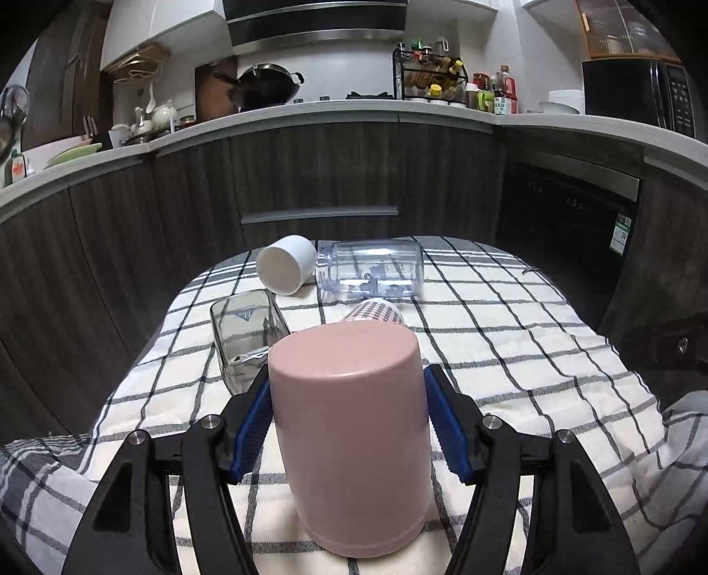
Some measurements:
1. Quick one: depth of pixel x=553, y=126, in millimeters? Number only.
454
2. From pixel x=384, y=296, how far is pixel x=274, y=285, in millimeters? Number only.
143
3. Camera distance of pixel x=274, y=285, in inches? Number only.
13.5
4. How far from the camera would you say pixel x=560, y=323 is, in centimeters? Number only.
27.1
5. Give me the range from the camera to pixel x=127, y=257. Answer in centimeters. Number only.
72.4
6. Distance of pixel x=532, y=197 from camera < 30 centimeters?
No.
